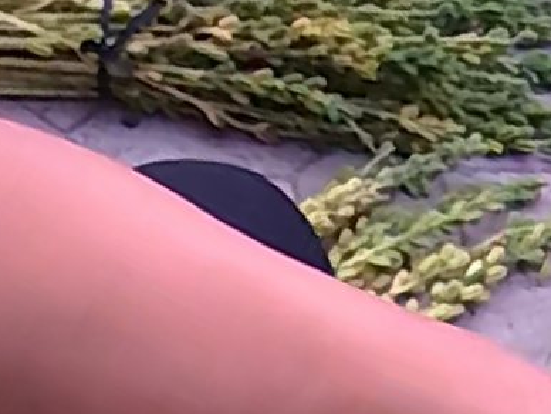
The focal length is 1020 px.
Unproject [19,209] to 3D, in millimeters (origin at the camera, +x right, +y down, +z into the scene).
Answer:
(-78, 1, 305)

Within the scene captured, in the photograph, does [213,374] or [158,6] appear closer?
[213,374]

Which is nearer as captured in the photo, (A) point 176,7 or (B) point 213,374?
(B) point 213,374

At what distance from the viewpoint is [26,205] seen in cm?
30.4

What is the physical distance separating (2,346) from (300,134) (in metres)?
0.866

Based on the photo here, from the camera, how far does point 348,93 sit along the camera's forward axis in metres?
1.175

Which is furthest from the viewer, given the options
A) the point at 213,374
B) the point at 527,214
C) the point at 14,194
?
the point at 527,214

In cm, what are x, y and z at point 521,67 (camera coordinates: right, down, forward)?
(28.6, -16.2, 118.9)

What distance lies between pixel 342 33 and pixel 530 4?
0.256m

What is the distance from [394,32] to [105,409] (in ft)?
3.004

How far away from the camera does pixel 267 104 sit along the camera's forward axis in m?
1.138

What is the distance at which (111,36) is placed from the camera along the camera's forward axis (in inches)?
45.08

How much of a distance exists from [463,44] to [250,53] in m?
0.248

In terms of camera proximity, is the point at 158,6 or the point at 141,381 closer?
the point at 141,381

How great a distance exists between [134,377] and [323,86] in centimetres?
86.2

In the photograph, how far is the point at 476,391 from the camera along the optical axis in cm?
23.4

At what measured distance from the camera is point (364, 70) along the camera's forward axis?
112.7 cm

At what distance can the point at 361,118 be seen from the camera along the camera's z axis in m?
1.114

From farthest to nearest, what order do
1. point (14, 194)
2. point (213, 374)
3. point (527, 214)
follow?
point (527, 214), point (14, 194), point (213, 374)

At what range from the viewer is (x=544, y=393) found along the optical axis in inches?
9.31

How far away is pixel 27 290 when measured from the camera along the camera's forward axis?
29.5 centimetres

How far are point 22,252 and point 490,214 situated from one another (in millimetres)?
824

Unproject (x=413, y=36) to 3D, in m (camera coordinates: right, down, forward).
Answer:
(0.156, -0.192, 1.144)
